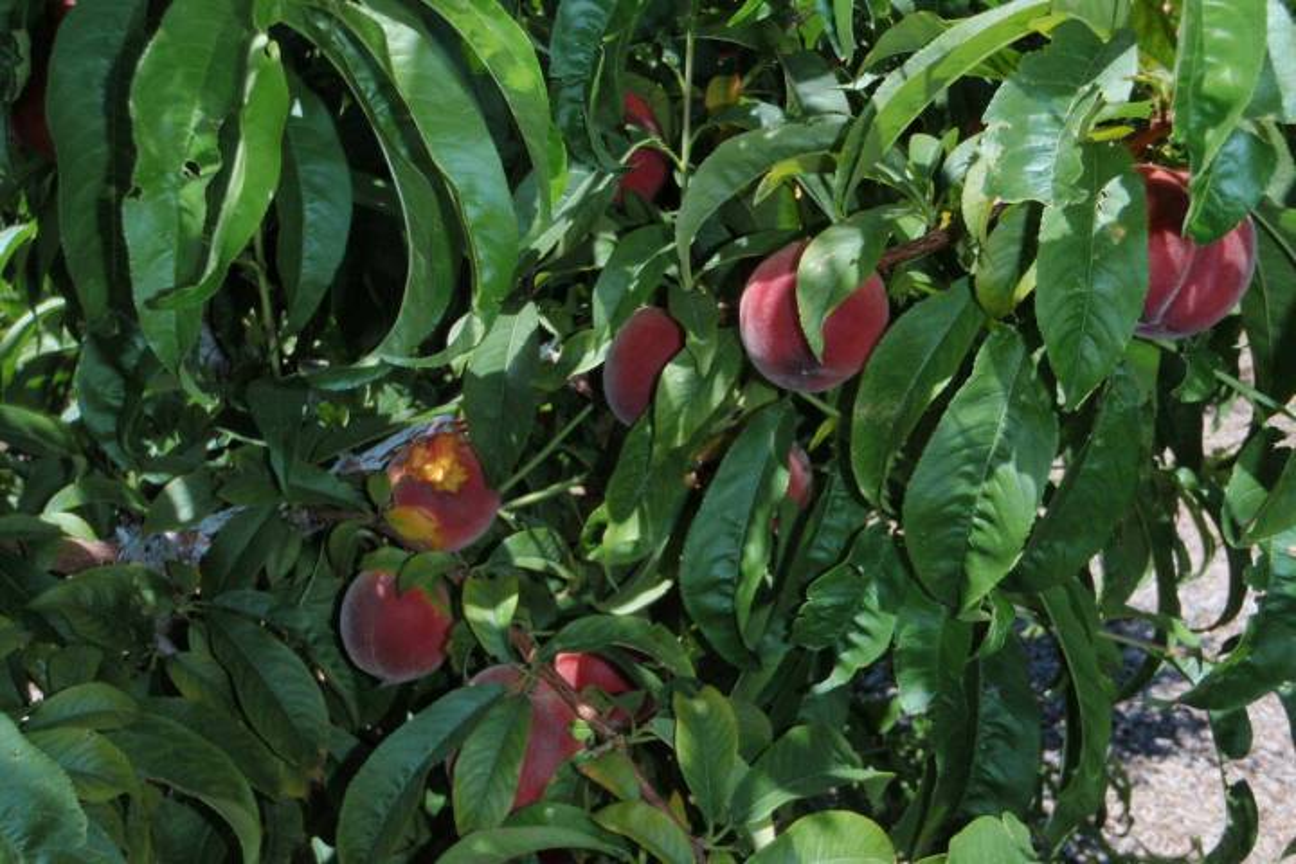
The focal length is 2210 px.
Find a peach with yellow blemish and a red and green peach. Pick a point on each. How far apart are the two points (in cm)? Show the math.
Peach with yellow blemish: at (440, 494), depth ≈ 119.4 cm
Red and green peach: at (785, 326), depth ≈ 97.9 cm
Offset in the image plane ≈ 19.1 cm
Depth offset = 119.4 - 97.9 = 21.5 cm
Total distance = √(offset in the image plane² + depth offset²) = √(19.1² + 21.5²) = 28.8 cm
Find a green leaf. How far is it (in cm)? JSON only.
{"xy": [980, 477], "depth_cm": 90.8}
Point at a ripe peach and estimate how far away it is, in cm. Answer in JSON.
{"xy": [1188, 263], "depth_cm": 90.7}
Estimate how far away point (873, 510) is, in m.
1.073
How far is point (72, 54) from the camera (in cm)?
81.7
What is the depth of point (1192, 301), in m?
0.925
